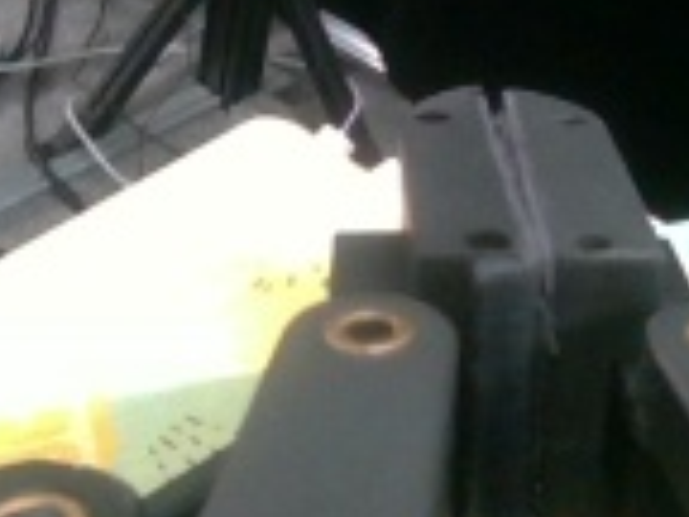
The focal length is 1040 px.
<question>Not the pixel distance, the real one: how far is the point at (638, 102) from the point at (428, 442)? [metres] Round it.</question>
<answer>1.41</answer>
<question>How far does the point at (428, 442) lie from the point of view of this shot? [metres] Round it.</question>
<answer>0.07</answer>
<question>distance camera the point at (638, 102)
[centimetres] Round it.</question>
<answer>140</answer>
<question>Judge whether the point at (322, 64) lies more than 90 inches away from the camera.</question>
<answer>no</answer>
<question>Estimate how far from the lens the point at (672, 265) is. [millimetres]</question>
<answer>91</answer>
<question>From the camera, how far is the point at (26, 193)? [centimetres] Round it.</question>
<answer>150</answer>
